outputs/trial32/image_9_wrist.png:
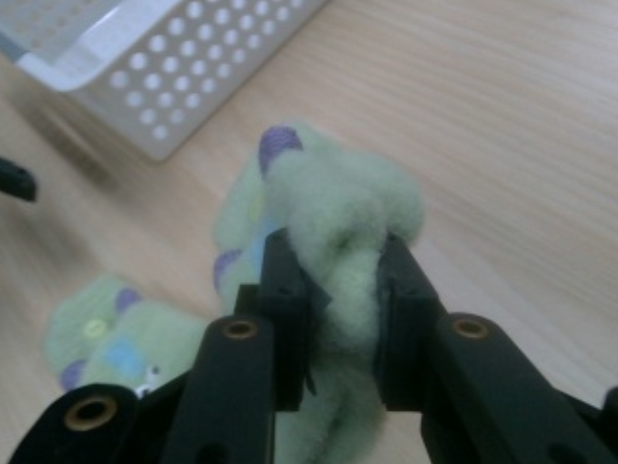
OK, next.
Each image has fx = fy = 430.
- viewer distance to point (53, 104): 0.348 metres
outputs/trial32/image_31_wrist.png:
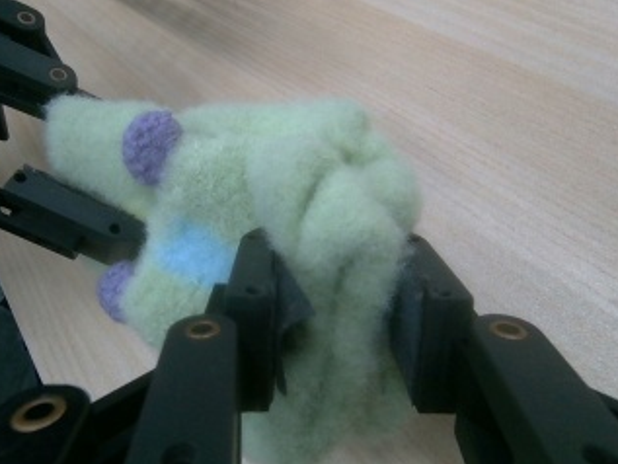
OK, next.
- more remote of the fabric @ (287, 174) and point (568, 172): Point (568, 172)
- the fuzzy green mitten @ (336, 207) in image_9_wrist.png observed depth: 0.088 metres
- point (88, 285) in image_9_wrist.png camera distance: 0.253 metres
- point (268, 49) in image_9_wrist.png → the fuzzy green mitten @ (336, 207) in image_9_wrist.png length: 0.247 metres
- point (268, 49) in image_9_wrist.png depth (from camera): 0.299 metres
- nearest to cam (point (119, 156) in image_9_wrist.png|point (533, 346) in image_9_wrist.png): Point (533, 346) in image_9_wrist.png
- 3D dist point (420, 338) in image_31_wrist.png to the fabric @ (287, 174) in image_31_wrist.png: 0.039 metres
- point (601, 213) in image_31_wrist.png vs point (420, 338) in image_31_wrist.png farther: Point (601, 213) in image_31_wrist.png
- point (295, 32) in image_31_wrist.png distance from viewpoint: 0.176 metres
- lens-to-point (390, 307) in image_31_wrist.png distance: 0.084 metres
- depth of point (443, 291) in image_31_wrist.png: 0.074 metres
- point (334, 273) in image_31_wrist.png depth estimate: 0.083 metres
